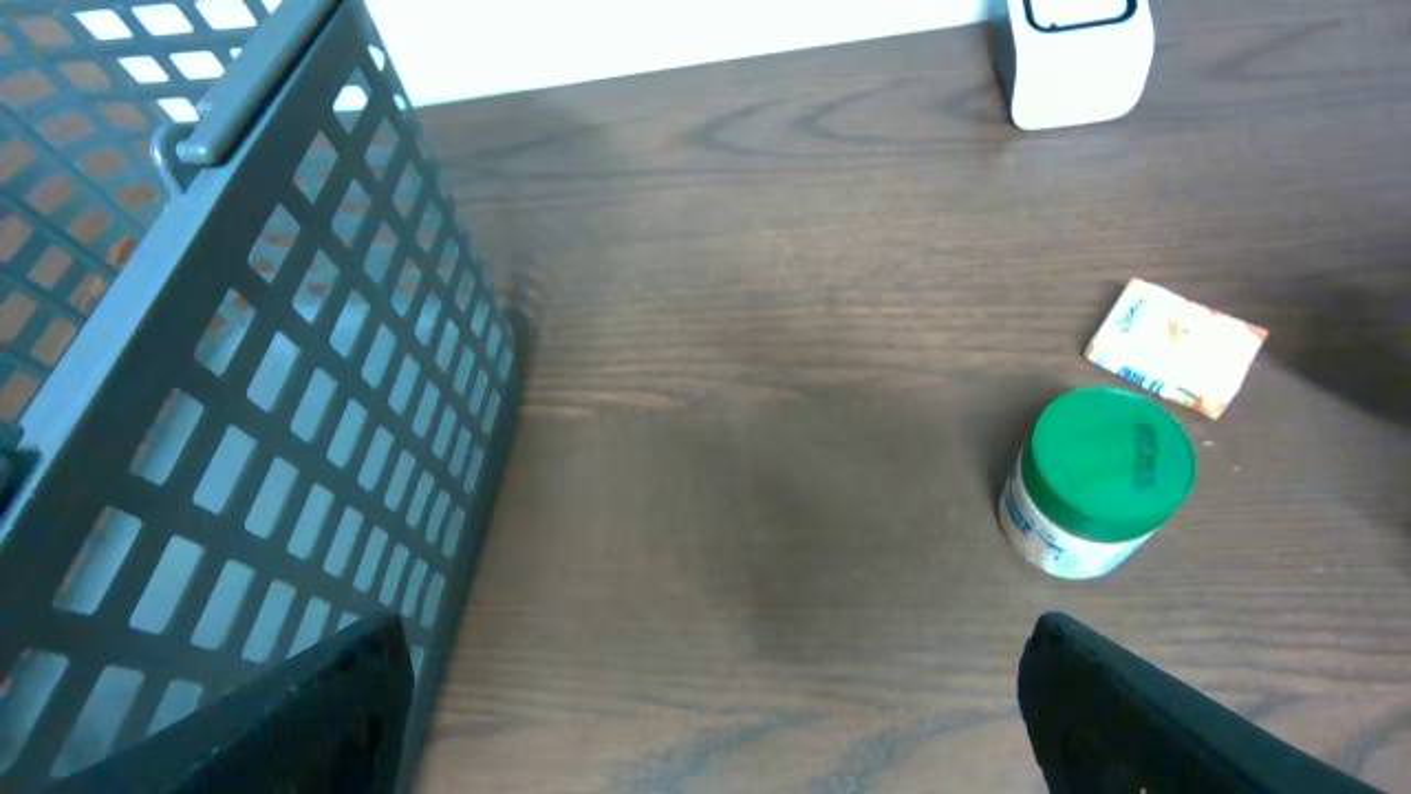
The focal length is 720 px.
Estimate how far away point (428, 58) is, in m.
0.630
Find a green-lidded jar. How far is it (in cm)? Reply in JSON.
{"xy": [1099, 484], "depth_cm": 30.3}
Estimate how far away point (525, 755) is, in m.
0.365
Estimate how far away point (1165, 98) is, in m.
0.513
